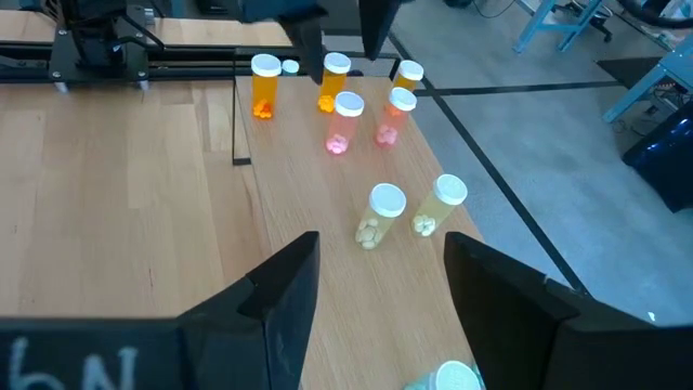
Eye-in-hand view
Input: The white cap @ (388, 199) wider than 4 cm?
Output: no
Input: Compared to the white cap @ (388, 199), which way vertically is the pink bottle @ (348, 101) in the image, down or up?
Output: up
